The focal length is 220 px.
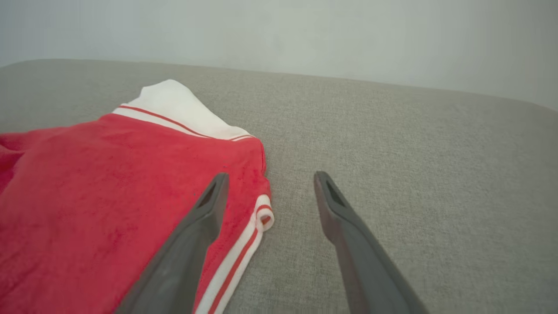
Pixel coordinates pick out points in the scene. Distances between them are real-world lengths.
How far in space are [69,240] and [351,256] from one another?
0.542 ft

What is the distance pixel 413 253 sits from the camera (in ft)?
0.47

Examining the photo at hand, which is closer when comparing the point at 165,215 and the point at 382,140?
the point at 165,215

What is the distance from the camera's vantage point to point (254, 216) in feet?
0.48

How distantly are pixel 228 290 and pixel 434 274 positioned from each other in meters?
0.13

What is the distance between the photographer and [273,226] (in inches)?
6.04

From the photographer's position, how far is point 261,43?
447mm

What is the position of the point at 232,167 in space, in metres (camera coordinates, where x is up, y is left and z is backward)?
(0.005, 0.038, -0.167)

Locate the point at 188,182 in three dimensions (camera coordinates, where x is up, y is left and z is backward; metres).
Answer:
(-0.006, 0.069, -0.159)

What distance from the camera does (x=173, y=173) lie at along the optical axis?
16.3 centimetres

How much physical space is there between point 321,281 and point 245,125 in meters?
0.16

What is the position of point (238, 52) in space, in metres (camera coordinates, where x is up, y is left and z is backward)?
(0.270, 0.095, -0.468)

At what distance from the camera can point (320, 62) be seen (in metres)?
0.45

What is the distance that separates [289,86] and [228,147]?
0.532 feet

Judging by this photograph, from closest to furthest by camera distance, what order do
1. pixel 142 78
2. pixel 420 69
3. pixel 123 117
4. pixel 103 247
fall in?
pixel 103 247 < pixel 123 117 < pixel 142 78 < pixel 420 69

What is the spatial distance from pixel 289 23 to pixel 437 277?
461mm

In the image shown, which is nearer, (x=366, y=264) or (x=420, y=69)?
(x=366, y=264)

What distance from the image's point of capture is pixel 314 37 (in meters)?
0.42

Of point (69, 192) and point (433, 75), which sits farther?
point (433, 75)

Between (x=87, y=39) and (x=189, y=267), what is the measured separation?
745 mm

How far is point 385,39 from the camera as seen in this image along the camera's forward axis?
1.293 feet

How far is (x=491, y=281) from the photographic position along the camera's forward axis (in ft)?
0.43

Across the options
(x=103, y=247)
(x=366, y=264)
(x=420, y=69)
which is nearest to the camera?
(x=366, y=264)
